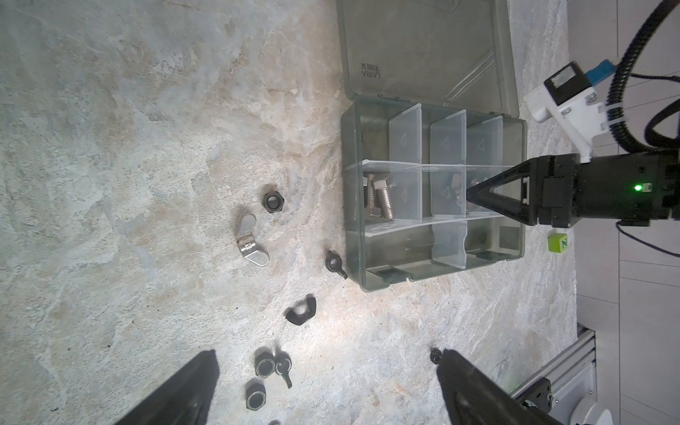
Q: What planar move lines the claw up with the hex bolt at column 381, row 186, no forward motion (meters)?
A: Right 0.065 m and up 0.000 m
Q: How far is it, along the gripper's heading, from the fingertips to the hex bolt at column 381, row 186 (meters)?
A: 0.205 m
